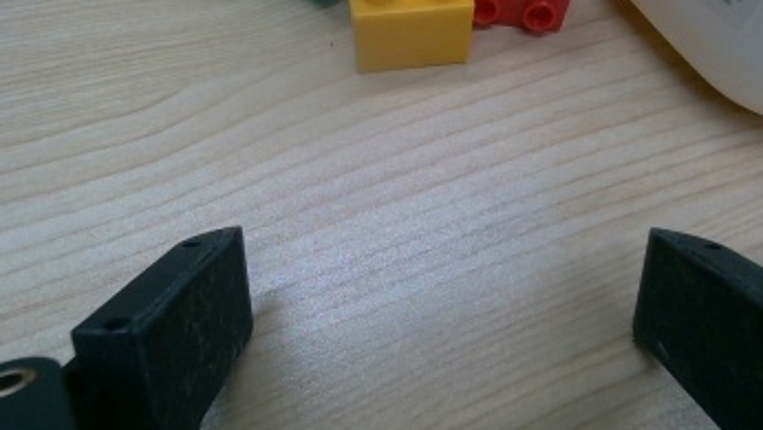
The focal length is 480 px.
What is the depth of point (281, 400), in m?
0.094
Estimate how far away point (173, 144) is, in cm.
12.3
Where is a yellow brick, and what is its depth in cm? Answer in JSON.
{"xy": [411, 3], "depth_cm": 12.1}
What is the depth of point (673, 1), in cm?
12.0
